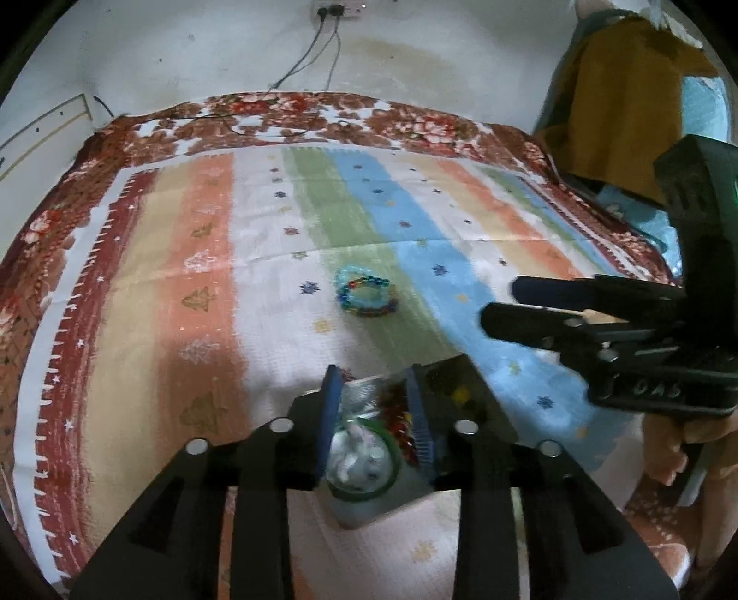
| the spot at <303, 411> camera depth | 87 mm |
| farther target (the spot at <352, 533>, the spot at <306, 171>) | the spot at <306, 171> |
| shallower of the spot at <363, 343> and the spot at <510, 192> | the spot at <363, 343> |
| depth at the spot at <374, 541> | 162 mm |
